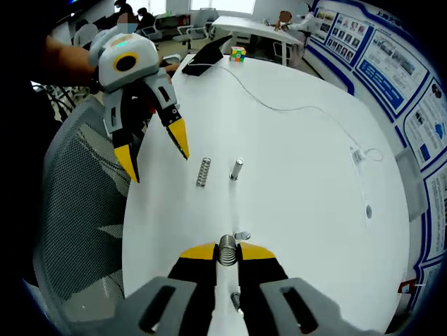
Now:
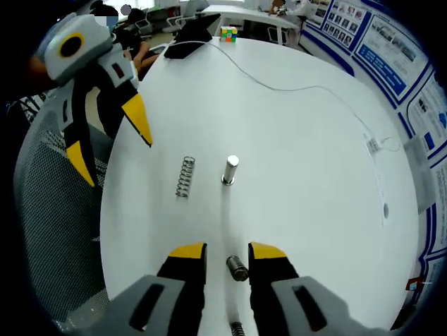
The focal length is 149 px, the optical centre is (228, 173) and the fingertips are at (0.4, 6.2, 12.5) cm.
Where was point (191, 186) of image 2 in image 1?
[206, 180]
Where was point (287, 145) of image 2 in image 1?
[280, 154]
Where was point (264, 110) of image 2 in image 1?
[264, 126]
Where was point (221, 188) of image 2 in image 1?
[229, 182]
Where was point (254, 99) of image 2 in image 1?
[257, 117]
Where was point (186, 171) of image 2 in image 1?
[204, 168]
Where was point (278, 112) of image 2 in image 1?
[275, 128]
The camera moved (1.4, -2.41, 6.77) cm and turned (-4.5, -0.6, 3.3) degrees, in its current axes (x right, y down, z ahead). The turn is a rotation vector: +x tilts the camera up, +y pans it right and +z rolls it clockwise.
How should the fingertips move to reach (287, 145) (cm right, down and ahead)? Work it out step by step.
Same point in image 1: (280, 154)
Lens distortion: small
With the camera's turn undone = (280, 154) rotated by (4.5, 0.6, -3.3) degrees = (281, 139)
Parallax in x = 281 - 287 = -6 px, too small to triangulate
Depth ≈ 22.4 cm
Right of the camera ≈ 9.5 cm
Down from the camera ≈ -4.5 cm
Offset = (right, down, depth) - fingertips = (9.5, -4.5, 22.4) - (0.4, 6.2, 12.5) = (9.1, -10.7, 9.9) cm
Would the fingertips close on that exact spot? no
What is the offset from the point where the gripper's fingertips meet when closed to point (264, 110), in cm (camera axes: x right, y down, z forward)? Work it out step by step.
Same point in image 1: (264, 126)
Lens distortion: small
With the camera's turn undone = (264, 126) rotated by (4.5, 0.6, -3.3) degrees = (264, 111)
Parallax in y = 111 - 110 = 1 px, too small to triangulate
Depth ≈ 24.8 cm
Right of the camera ≈ 6.5 cm
Down from the camera ≈ -11.5 cm
Offset = (right, down, depth) - fingertips = (6.5, -11.5, 24.8) - (0.4, 6.2, 12.5) = (6.1, -17.7, 12.3) cm
Would the fingertips close on that exact spot? no
